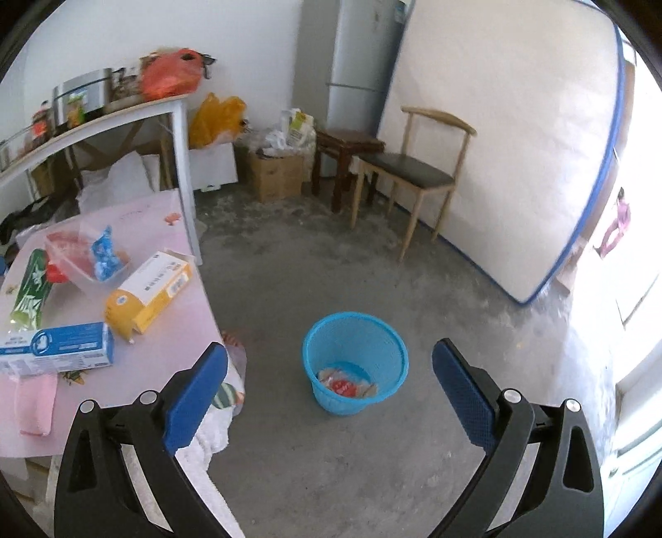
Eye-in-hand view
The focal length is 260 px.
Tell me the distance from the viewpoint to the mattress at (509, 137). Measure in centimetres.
89.2

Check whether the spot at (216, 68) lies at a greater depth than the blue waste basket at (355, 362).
yes

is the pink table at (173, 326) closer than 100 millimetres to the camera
no

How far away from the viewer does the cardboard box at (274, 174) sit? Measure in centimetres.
145.7

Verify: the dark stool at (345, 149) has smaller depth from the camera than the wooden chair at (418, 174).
no

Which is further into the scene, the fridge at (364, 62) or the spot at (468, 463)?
fridge at (364, 62)

